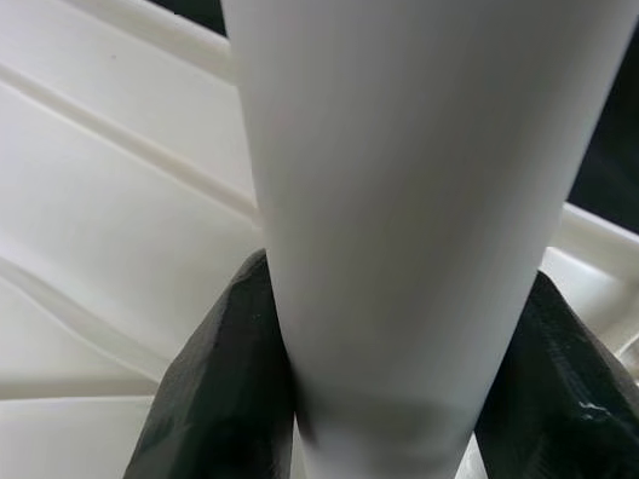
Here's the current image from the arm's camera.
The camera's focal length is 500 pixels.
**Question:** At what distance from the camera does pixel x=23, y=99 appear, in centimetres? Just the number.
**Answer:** 18.9

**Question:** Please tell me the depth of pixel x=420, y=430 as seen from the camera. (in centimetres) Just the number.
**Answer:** 6.4

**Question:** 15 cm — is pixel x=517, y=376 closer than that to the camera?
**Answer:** yes

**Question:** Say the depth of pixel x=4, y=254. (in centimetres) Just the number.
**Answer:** 17.3

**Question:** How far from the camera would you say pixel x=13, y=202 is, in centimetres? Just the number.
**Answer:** 17.6

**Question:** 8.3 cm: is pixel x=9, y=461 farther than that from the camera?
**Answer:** yes

